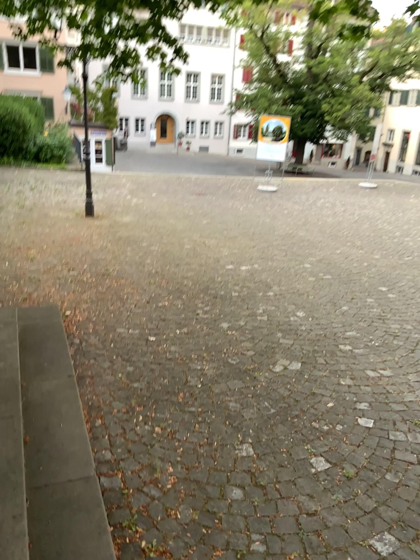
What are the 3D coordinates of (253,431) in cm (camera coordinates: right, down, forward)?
(25, 89, 272)

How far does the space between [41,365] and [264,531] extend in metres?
1.78

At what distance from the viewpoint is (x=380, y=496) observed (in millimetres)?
2262

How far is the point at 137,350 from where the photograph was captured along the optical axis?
3.63 meters

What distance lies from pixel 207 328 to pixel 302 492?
6.46 feet

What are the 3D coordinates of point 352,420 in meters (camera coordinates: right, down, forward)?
(0.86, 0.86, 2.84)

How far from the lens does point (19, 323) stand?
3.43 m

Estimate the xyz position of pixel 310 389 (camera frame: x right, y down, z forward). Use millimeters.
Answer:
(681, 758, 3182)

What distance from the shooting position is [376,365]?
3535mm

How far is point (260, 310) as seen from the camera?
180 inches

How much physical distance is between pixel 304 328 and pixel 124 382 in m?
1.79

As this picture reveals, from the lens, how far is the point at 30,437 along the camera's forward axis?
7.93 ft

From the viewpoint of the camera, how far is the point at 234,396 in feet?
10.1

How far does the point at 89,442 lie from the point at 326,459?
1.27 m

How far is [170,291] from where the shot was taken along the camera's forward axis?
498 cm

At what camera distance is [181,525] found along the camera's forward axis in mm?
2043

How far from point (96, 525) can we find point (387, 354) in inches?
103

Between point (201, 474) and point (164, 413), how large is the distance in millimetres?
564
